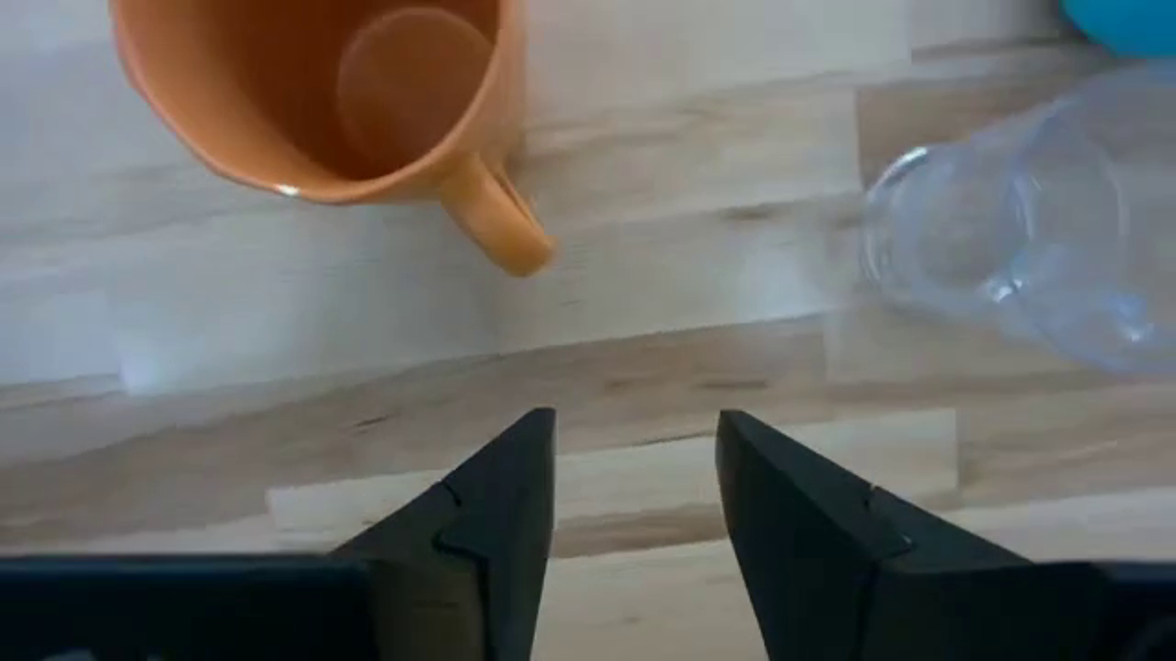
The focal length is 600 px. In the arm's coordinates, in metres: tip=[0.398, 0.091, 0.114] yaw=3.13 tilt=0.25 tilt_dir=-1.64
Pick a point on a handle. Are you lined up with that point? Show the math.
Handle: pixel (484, 202)
Going straight down, the gripper lands at: (614, 349)
Offset right in the image ≈ -0.037 m
Offset up in the image ≈ 0.048 m
Image right, in the arm's axes = (cos(yaw), sin(yaw)) = (cos(3.13), sin(3.13)) = (-1.000, 0.012)
Image up, in the arm's axes = (-sin(yaw), cos(yaw)) = (-0.012, -1.000)
Move = offset right × image right + offset up × image up = -0.037 × (-1.000, 0.012) + 0.048 × (-0.012, -1.000) = (0.036, -0.048) m
Goal = tip + move = (0.398, 0.091) + (0.036, -0.048) = (0.434, 0.043) m
Length of the move = √(0.036² + (-0.048)²) = 0.060 m
Lined up (within 0.02 m)? 0.060 ≥ 0.02, so no
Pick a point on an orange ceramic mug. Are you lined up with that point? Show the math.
Orange ceramic mug: pixel (340, 101)
Going straight down, the gripper lands at: (614, 349)
Offset right in the image ≈ -0.104 m
Offset up in the image ≈ 0.096 m
Image right, in the arm's axes = (cos(yaw), sin(yaw)) = (cos(3.13), sin(3.13)) = (-1.000, 0.012)
Image up, in the arm's axes = (-sin(yaw), cos(yaw)) = (-0.012, -1.000)
Move = offset right × image right + offset up × image up = -0.104 × (-1.000, 0.012) + 0.096 × (-0.012, -1.000) = (0.103, -0.097) m
Goal = tip + move = (0.398, 0.091) + (0.103, -0.097) = (0.501, -0.006) m
Length of the move = √(0.103² + (-0.097)²) = 0.141 m
Lined up (within 0.02 m)? 0.141 ≥ 0.02, so no
